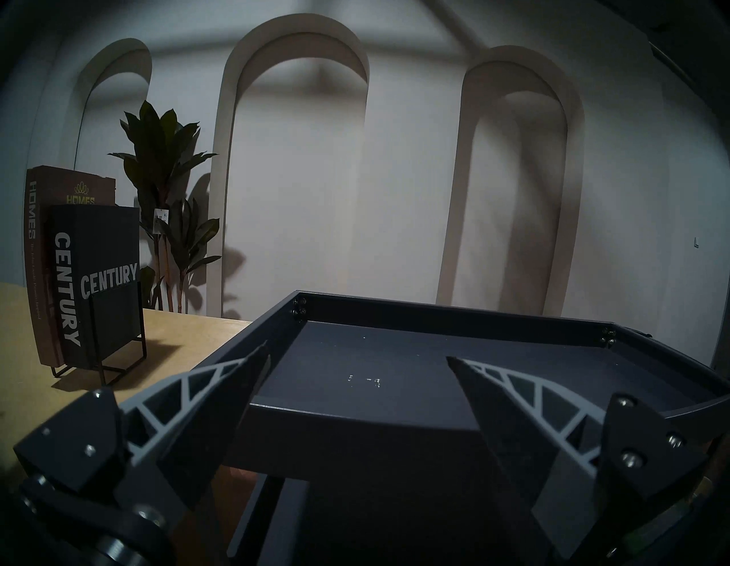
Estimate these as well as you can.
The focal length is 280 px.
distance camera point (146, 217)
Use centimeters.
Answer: That's 126.7 cm.
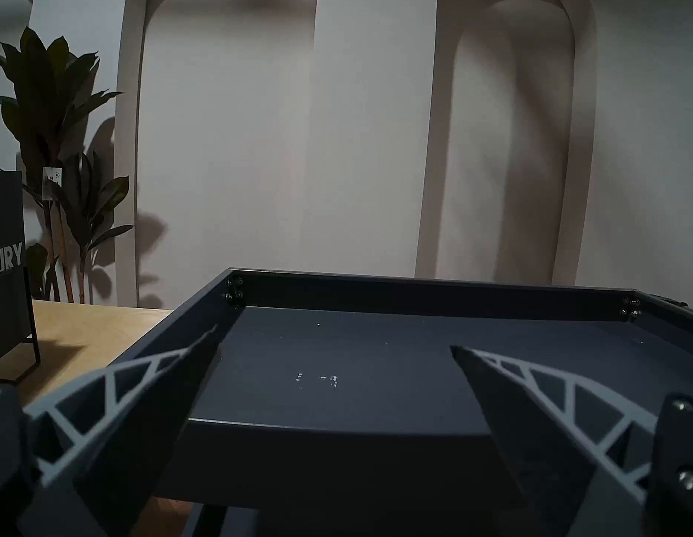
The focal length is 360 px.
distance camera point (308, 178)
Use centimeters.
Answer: That's 145.3 cm.
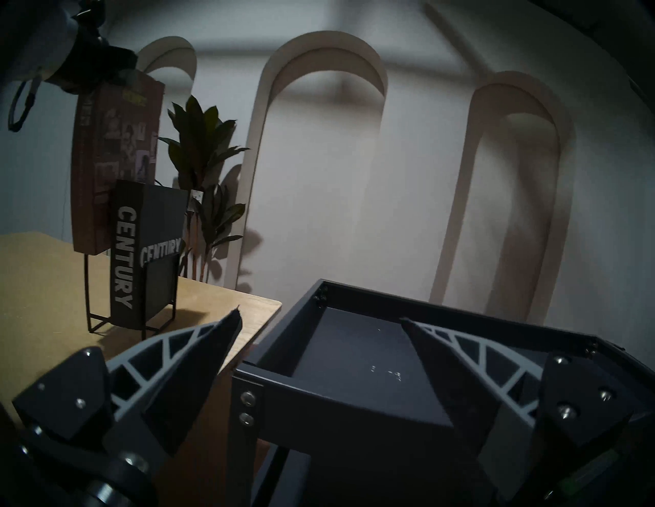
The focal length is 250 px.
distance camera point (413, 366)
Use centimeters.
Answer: That's 34.4 cm.
